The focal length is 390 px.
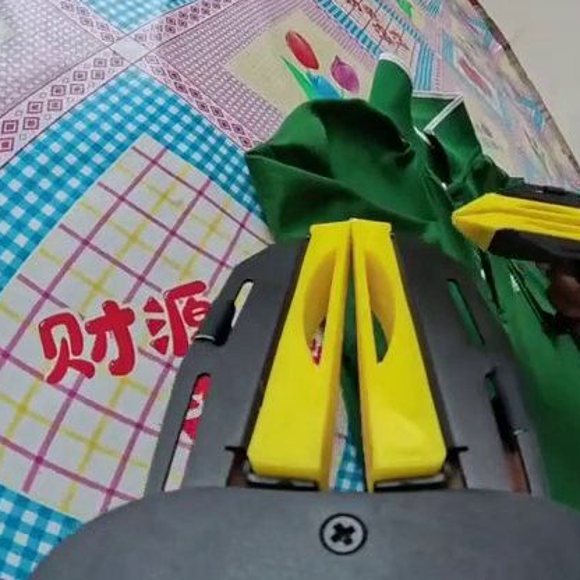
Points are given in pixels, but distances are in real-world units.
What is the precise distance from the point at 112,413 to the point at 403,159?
353 millimetres

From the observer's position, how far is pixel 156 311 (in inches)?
8.23

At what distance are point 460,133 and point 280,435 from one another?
578 millimetres

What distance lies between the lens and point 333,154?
33.6 centimetres

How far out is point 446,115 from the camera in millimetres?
513

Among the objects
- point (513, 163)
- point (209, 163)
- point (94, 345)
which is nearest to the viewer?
point (94, 345)

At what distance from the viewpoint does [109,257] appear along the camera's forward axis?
7.93 inches

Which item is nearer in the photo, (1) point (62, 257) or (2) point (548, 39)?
(1) point (62, 257)

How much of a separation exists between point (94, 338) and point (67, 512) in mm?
83

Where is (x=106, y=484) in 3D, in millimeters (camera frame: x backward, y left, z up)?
(-166, 87, -91)

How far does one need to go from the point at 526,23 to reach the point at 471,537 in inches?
72.82

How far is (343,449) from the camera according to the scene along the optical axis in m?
0.241

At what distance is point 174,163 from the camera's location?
24.2cm

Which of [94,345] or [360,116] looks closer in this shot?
[94,345]

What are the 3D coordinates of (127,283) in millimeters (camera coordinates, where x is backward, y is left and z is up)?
(-204, 87, 2)

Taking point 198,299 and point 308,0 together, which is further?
point 308,0

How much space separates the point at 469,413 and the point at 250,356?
0.046m

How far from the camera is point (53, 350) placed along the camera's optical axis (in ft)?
0.565

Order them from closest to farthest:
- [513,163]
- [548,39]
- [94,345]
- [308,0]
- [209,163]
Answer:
[94,345] → [209,163] → [308,0] → [513,163] → [548,39]

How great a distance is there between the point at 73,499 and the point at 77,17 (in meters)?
0.299

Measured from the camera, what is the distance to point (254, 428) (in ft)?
0.250

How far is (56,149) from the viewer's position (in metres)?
0.197

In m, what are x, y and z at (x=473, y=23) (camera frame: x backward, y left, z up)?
(-1.259, -0.729, 1.096)
